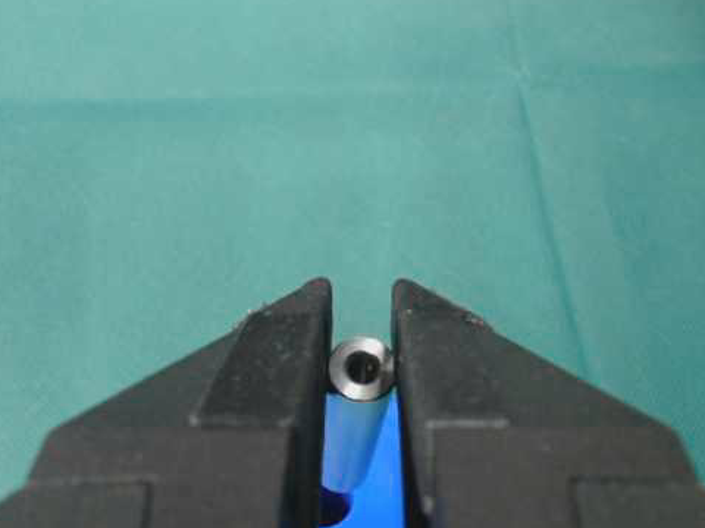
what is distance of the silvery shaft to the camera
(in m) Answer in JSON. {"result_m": 0.142}
